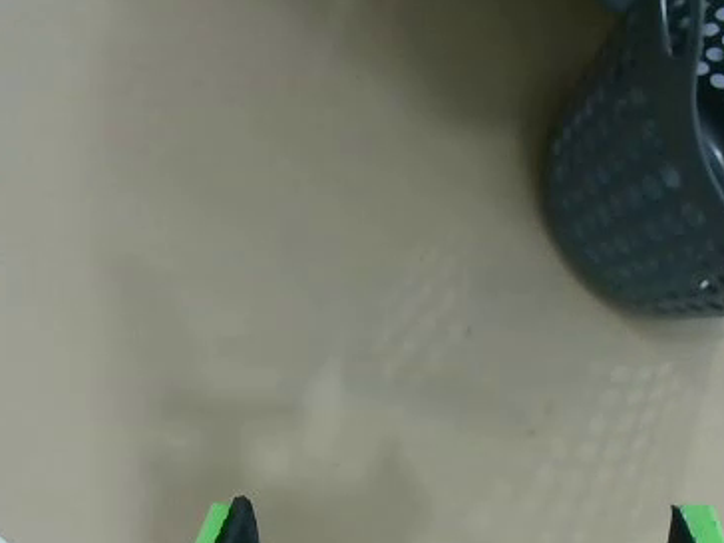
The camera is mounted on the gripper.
What's the distance to the point at x=66, y=454 from the camera position? I need it in cm. Return JSON. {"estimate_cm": 40.8}
In this image, is the point at x=635, y=62 over 13 cm away from the camera? Return JSON. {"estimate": true}
Estimate depth: the point at x=26, y=112. I need it in cm. Return JSON. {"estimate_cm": 44.6}
Estimate the distance from the camera to the point at x=530, y=331. I need it in cm. Return JSON. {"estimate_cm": 47.9}
How far would I have to move to get from the point at x=66, y=454 to the point at x=530, y=331 in a straight line? I need it in cm. Return JSON. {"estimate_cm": 31.5}
Check if the point at x=719, y=333 is closer to camera than the point at x=74, y=193. Return JSON. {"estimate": false}
